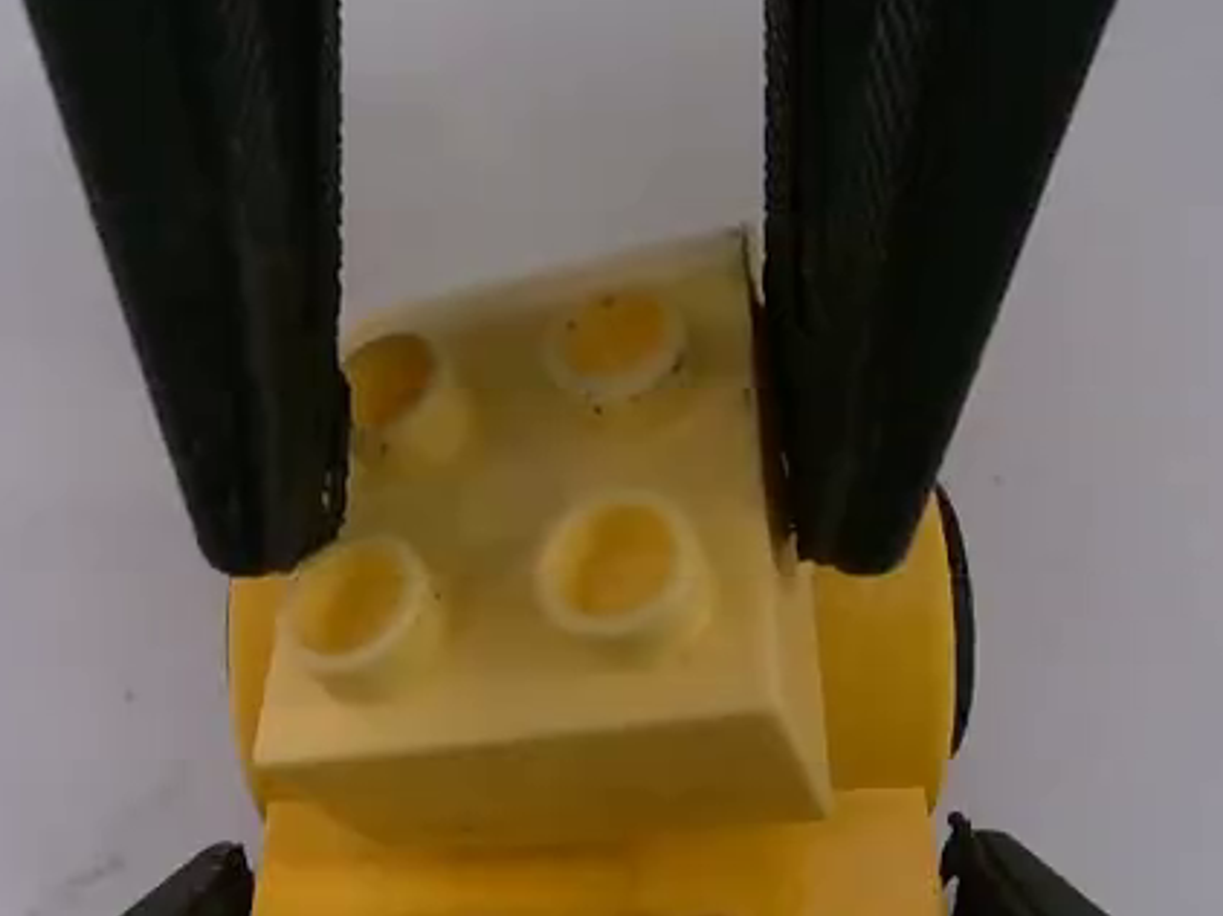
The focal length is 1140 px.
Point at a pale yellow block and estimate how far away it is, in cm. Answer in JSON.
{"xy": [491, 714], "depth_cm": 6.8}
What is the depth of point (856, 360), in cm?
6.1
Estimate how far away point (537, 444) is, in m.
0.07
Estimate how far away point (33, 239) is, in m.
0.16
